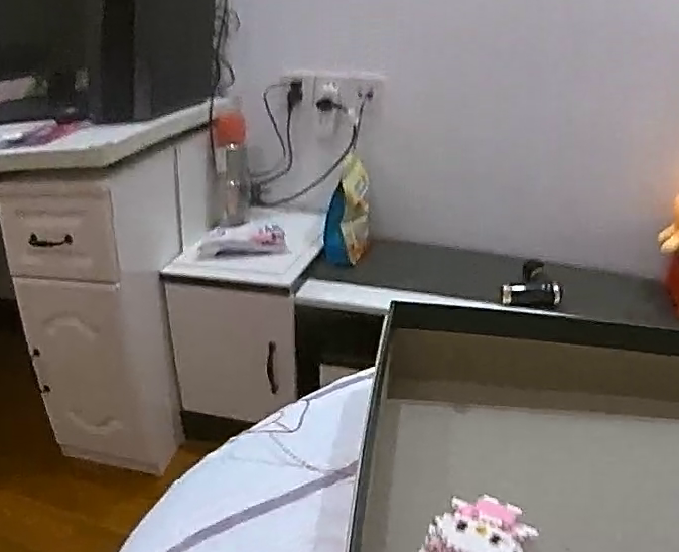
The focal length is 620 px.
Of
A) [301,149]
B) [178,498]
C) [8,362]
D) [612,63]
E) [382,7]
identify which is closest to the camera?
[178,498]

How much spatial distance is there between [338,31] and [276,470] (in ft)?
4.111

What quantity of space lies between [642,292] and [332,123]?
2.697ft

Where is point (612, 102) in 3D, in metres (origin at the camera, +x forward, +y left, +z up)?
(1.267, -0.581, 0.413)

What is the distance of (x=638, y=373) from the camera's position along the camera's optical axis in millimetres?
371

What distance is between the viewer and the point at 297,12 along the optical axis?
139.0 centimetres

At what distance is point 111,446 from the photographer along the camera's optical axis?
4.365 feet

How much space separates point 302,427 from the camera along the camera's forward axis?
363 millimetres

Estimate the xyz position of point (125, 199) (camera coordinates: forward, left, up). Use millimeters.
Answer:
(1126, 409, 153)

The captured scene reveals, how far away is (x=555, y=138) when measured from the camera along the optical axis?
1335 mm

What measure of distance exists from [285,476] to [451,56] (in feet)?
3.964

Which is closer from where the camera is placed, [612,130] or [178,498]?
[178,498]

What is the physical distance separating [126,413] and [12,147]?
607 mm

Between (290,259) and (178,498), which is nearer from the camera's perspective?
(178,498)

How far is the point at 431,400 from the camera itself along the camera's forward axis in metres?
0.381

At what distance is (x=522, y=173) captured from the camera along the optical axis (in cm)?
138.7

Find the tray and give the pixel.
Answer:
[365,495]

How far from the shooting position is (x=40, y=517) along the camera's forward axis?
120.3cm
